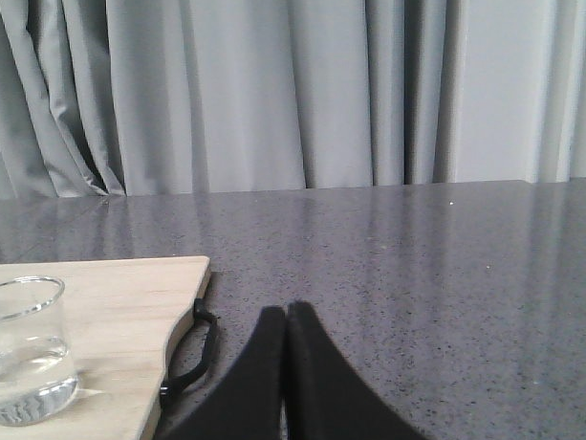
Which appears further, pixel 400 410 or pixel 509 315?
pixel 509 315

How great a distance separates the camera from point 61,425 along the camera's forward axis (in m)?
0.24

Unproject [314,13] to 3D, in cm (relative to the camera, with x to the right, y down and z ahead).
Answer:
(3.3, -30.7, 69.6)

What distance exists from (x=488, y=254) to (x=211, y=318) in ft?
0.95

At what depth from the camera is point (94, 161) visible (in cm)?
75.0

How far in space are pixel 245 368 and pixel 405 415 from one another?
205mm

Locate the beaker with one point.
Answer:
[23, 350]

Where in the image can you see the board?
(126, 308)

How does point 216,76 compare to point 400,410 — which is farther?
point 216,76

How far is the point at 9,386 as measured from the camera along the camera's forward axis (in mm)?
234

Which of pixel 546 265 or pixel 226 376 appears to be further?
pixel 546 265

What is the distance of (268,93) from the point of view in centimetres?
72.2

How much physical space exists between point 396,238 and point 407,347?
22.1 cm

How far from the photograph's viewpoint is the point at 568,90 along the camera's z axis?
680 millimetres

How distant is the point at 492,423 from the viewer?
253mm

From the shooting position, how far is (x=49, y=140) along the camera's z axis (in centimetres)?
73.1

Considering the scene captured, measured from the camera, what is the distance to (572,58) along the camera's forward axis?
26.10 inches

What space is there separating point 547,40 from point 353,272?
47.6 centimetres

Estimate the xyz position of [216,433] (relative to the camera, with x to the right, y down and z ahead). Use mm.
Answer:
(-11, 30, 66)
